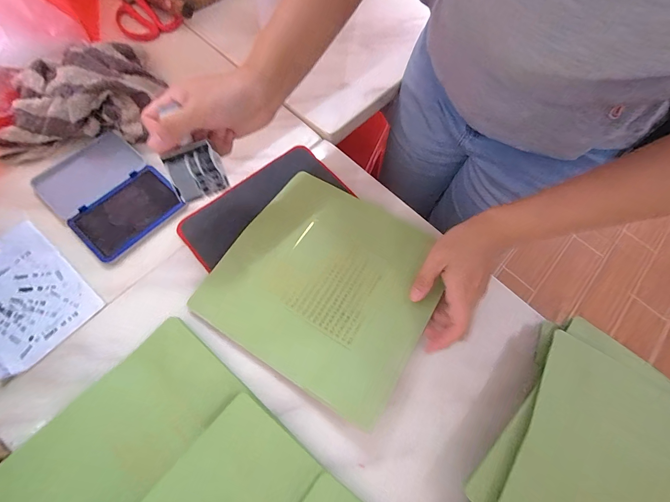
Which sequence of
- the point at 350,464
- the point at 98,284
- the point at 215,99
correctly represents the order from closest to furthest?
the point at 215,99 → the point at 350,464 → the point at 98,284

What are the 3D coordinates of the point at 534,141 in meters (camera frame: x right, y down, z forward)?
(0.243, -0.134, 0.373)

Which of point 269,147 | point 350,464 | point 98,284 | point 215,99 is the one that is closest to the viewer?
point 215,99

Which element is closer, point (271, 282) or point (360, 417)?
point (360, 417)

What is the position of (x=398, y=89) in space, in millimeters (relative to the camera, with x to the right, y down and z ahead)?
(106, -270, 513)

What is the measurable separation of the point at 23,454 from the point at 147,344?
4.80 inches

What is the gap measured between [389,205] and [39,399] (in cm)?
43.0

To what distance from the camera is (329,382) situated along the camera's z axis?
12.33 inches

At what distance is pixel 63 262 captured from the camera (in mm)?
355

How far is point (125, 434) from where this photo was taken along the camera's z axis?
290mm

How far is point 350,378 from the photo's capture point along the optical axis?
31.3 centimetres

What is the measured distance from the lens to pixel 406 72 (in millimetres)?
486

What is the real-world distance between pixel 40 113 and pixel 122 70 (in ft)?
0.37

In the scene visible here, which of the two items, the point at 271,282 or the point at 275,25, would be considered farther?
the point at 271,282

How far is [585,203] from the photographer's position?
0.948 feet

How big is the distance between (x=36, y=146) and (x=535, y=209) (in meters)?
0.61

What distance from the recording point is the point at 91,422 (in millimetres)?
289

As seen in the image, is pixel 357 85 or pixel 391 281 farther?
pixel 357 85

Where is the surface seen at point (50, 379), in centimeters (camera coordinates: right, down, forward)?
(-28.9, 13.0, 31.1)

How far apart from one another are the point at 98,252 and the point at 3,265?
10.4 centimetres

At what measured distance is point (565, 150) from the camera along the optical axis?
0.37 metres

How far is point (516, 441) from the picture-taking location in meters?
0.28

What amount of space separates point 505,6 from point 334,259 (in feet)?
0.86
